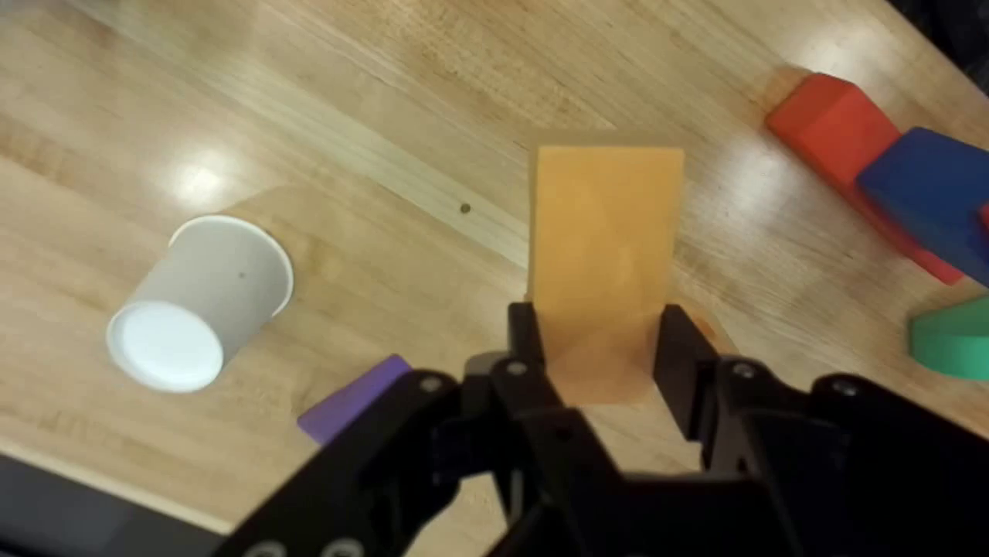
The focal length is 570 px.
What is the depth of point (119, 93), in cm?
30.7
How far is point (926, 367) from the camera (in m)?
0.42
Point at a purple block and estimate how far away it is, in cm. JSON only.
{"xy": [324, 420], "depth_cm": 41.7}
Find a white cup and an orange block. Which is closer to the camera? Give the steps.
White cup: pixel (214, 288), depth ≈ 30.1 cm
Orange block: pixel (606, 207), depth ≈ 13.4 cm
Compare the depths: 13.4 < 30.1
Answer: orange block
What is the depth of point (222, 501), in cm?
48.1
